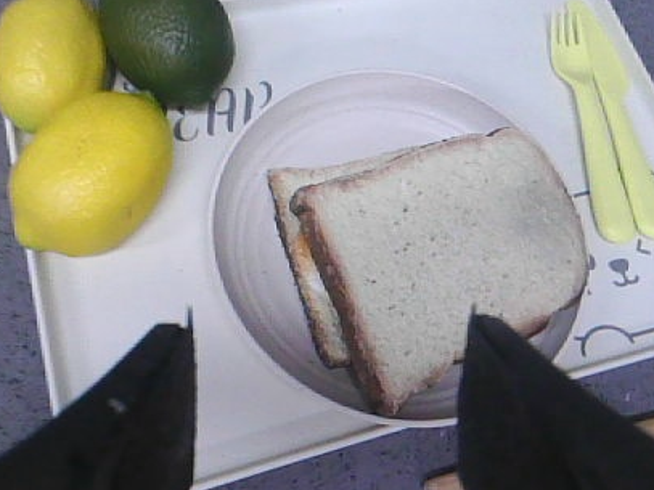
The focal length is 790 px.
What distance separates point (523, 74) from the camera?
48.6cm

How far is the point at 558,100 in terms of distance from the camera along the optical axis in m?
0.481

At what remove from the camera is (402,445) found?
1.266ft

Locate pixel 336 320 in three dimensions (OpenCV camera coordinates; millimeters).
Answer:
(5, 36, 378)

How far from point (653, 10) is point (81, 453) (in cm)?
54.1

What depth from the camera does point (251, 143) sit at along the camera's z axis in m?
0.421

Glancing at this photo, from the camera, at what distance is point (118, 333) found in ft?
1.252

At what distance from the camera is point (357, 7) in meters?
0.484

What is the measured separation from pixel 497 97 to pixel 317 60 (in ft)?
0.369

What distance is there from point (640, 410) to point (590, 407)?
358 millimetres

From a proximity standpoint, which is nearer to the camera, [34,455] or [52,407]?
[34,455]

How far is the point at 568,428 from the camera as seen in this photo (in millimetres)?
85

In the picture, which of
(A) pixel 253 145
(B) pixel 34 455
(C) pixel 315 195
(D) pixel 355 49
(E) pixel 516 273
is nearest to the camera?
(B) pixel 34 455

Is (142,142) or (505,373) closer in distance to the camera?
(505,373)

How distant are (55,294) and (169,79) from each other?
0.118m

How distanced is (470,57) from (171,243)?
22.1 centimetres

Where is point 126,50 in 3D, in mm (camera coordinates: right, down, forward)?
(-99, -96, 384)

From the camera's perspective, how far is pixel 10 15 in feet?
1.236

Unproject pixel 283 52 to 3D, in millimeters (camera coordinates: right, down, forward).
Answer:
(-26, -116, 466)

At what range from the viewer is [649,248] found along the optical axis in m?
0.452

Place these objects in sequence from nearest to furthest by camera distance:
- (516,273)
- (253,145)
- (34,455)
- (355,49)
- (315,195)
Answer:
(34,455), (315,195), (516,273), (253,145), (355,49)

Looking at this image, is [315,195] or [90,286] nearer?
[315,195]

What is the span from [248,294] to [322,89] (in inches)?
4.95
